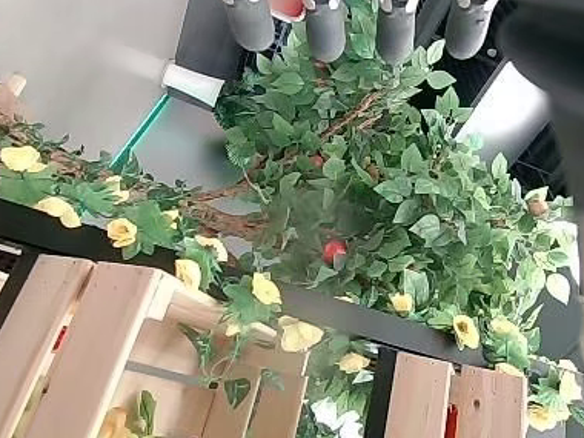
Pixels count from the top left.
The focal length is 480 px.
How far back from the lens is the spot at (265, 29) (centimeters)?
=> Roughly 17.1 centimeters.
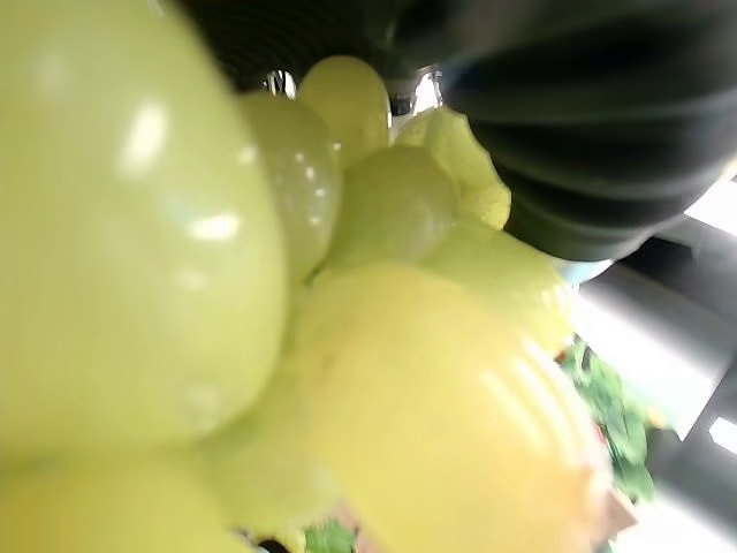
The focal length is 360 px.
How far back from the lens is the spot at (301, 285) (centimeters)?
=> Roughly 8.1 centimeters.
